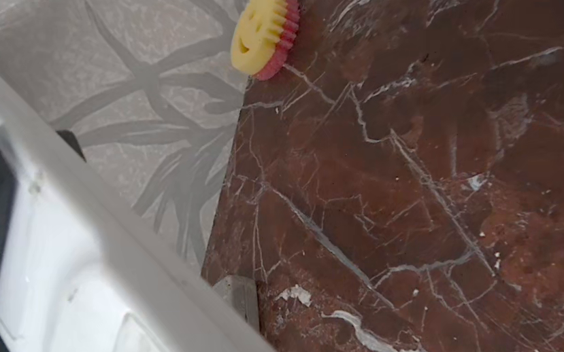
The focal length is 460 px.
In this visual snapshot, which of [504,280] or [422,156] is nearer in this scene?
[504,280]

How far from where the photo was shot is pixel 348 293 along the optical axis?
1.237ft

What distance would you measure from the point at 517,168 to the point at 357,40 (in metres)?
0.213

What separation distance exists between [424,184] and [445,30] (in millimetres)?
113

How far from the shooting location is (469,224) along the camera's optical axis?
1.007 feet

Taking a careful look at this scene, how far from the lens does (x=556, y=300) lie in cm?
25.5

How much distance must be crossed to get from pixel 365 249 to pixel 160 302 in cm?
31.2

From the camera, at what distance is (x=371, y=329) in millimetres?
347

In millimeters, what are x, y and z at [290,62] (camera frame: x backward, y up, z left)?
(-555, 124, -6)

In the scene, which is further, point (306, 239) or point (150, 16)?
point (150, 16)

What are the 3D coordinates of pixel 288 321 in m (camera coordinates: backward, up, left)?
(-0.431, -0.129, -0.004)

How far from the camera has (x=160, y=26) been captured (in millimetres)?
654

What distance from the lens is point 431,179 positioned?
0.341m

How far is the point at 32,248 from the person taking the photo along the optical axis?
101 mm

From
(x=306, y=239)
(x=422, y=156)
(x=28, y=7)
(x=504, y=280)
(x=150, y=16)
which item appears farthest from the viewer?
(x=150, y=16)

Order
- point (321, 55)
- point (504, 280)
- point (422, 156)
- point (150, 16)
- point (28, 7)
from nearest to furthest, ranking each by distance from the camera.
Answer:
point (504, 280) → point (422, 156) → point (321, 55) → point (28, 7) → point (150, 16)

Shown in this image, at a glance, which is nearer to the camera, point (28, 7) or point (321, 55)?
point (321, 55)

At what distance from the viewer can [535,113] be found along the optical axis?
29.4 centimetres

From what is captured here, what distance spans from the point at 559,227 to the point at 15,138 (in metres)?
0.267

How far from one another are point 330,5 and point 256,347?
48.2cm

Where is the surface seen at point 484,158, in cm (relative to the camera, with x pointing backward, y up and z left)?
(-31.2, 0.9, -12.6)

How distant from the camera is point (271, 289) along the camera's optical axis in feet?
1.524

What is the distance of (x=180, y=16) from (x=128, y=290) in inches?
25.51
